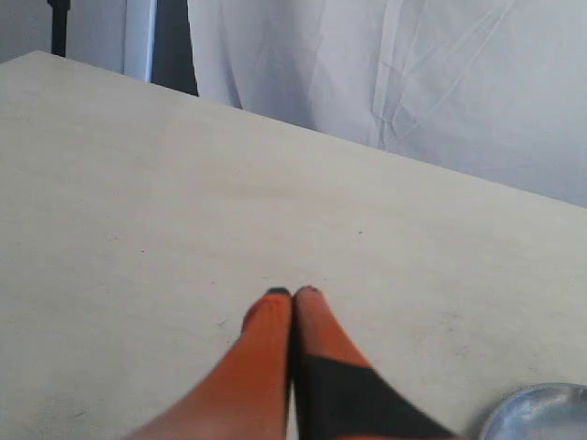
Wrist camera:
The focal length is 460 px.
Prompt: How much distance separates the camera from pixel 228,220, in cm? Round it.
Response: 40 cm

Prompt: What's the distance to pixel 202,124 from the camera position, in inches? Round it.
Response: 22 in

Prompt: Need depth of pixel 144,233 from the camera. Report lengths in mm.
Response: 367 mm

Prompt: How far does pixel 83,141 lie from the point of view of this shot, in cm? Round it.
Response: 46 cm

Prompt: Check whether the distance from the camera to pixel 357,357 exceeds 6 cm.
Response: yes

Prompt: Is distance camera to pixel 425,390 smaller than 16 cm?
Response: no

